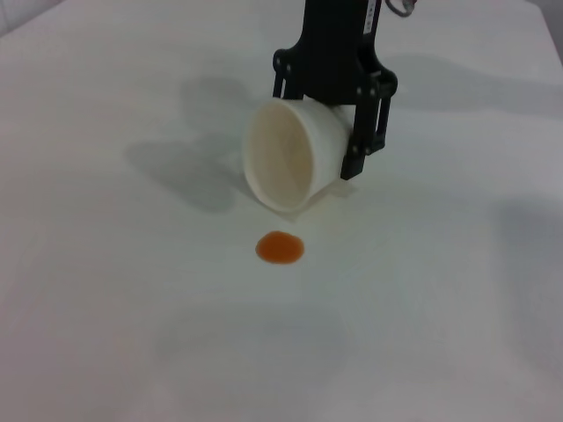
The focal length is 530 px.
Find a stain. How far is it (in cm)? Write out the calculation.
Pixel: (281, 248)
Edge pixels: (256, 247), (303, 247)
Apparent span = 303 − 256 = 47 px
Real span ≈ 3.2 cm
Distance = focal length × real span ÷ apparent span = 530 × 3.2 ÷ 47 = 36.1 cm
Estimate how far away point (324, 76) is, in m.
0.358
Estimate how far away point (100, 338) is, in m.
0.288
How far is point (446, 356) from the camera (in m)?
0.298
